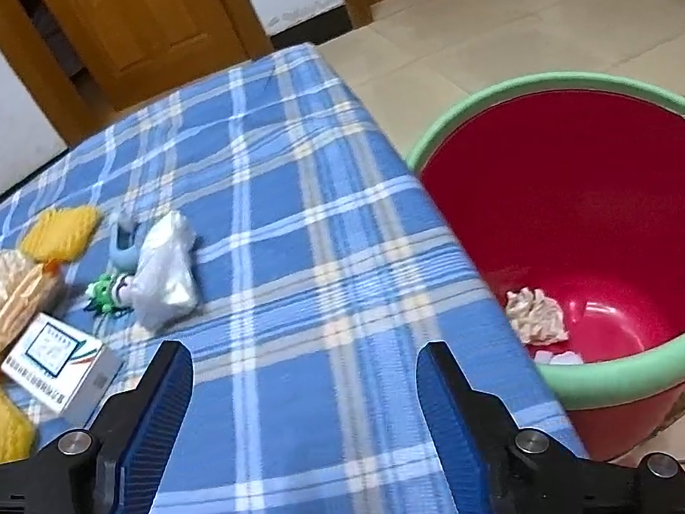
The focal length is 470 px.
(1) If the photo were rotated a quarter turn clockwise, would the plastic bag at x=161, y=294 end up nearer the top or bottom?
[A] top [B] bottom
Solution: A
(2) Turning the picture 90 degrees clockwise into portrait, which half would hold the white medicine box at x=56, y=362, the bottom or top?
[A] bottom [B] top
Solution: B
